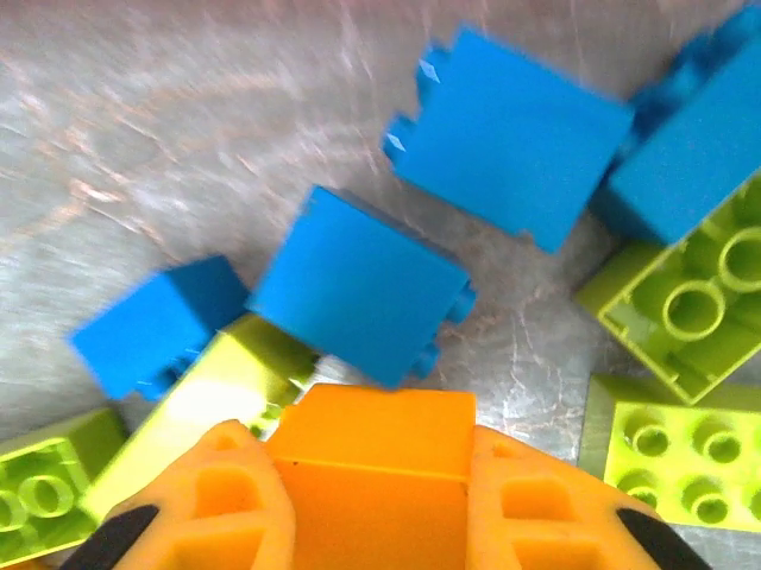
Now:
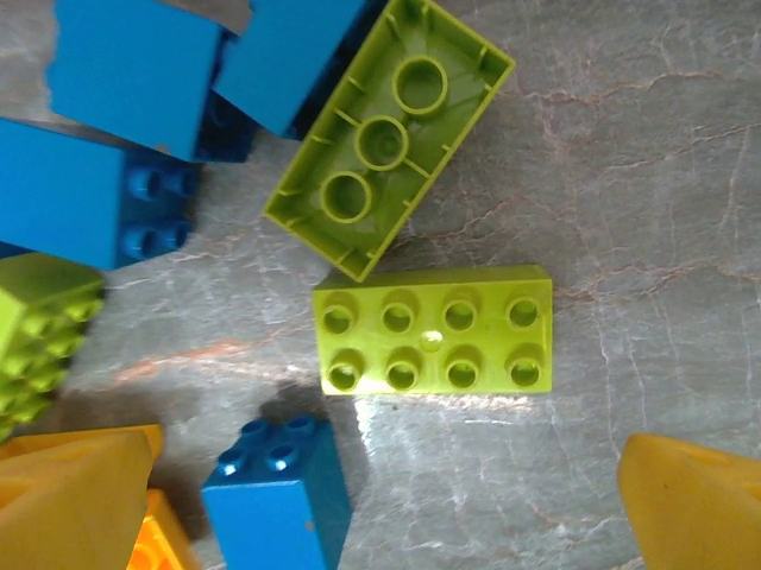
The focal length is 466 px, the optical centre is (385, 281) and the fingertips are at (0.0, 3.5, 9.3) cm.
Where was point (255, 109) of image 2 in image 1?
[655, 217]
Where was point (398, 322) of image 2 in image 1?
[726, 452]
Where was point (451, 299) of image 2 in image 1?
out of view
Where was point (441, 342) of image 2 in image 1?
[752, 476]
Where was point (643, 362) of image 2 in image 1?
out of view
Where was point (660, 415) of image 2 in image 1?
out of view
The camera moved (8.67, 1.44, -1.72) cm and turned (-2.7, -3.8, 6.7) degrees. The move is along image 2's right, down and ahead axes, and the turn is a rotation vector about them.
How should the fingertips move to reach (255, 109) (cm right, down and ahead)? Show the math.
In image 1: (655, 217)
Lens distortion: small
Without the rotation = (655, 217) rotated by (2.7, 3.8, -6.7) degrees = (689, 157)
Disparity in x = 689 - 255 = 434 px
Pixels from centre = 689 - 385 = 304 px
Depth = (focal length * move right - pixels from centre * move ahead) / disparity = (466 * 8.67 - 304 * (-1.72)) / 434 = (4040.22 - (-522.88)) / 434 = 4563.1 / 434 = 10.5 cm
Right of the camera = (x - centre x) * depth / focal length = (255 - 385) * 10.5 / 466 = -2.9 cm
Down from the camera = (y - centre y) * depth / focal length = (109 - 281) * 10.5 / 466 = -3.9 cm
Offset = (right, down, depth) - fingertips = (-2.9, -3.9, 10.5) - (0.0, 3.5, 9.3) = (-2.9, -7.4, 1.2) cm
Between the fingers? no
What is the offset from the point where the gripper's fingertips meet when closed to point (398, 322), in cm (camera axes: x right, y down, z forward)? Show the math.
In image 1: (726, 452)
Lens distortion: small
Without the rotation = (726, 452) rotated by (2.7, 3.8, -6.7) degrees = (788, 392)
Disparity in x = 788 - 398 = 390 px
Pixels from centre = 788 - 385 = 403 px
Depth = (focal length * move right - pixels from centre * move ahead) / disparity = (466 * 8.67 - 403 * (-1.72)) / 390 = (4040.22 - (-693.16)) / 390 = 4733.38 / 390 = 12.1 cm
Right of the camera = (x - centre x) * depth / focal length = (398 - 385) * 12.1 / 466 = 0.3 cm
Down from the camera = (y - centre y) * depth / focal length = (322 - 281) * 12.1 / 466 = 1.1 cm
Offset = (right, down, depth) - fingertips = (0.3, 1.1, 12.1) - (0.0, 3.5, 9.3) = (0.3, -2.4, 2.8) cm
Between the fingers? no
